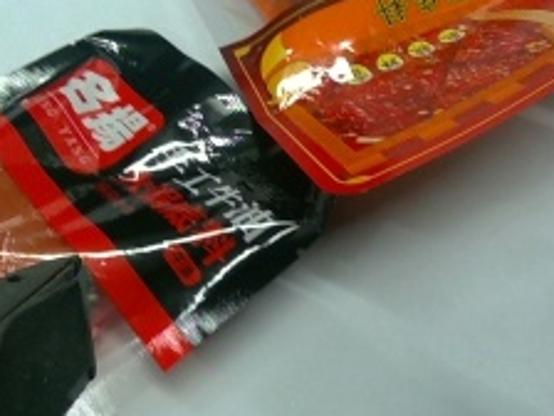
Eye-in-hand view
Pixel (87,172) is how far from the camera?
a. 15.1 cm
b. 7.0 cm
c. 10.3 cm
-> a
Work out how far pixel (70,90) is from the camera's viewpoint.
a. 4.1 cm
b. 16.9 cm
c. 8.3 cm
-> b
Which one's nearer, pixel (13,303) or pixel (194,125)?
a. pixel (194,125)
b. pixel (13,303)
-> b
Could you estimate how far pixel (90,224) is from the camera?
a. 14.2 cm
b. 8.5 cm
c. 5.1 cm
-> a
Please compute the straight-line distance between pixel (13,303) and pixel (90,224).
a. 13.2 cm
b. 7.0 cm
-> b
